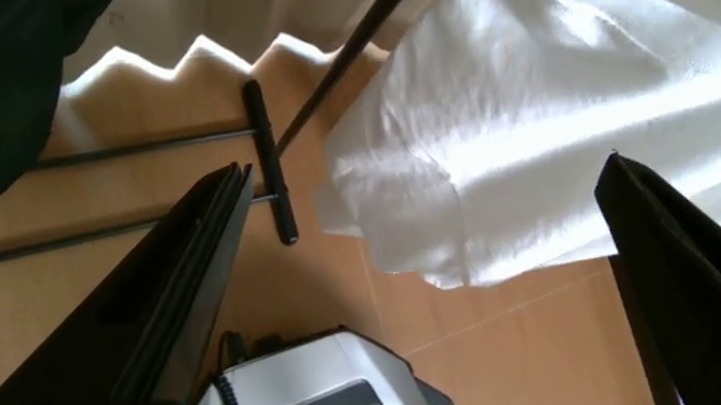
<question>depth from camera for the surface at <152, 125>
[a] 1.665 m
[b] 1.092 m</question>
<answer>[b] 1.092 m</answer>
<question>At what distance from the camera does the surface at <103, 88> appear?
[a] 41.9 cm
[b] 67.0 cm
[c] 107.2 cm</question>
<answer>[c] 107.2 cm</answer>
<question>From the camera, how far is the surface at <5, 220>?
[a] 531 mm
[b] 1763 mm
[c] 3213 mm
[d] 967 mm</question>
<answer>[d] 967 mm</answer>
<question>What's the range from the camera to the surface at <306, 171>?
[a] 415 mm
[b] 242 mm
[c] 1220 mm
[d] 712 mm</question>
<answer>[c] 1220 mm</answer>
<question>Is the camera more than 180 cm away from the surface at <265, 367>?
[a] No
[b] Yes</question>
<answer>[a] No</answer>
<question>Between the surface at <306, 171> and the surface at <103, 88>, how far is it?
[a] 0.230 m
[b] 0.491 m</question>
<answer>[b] 0.491 m</answer>
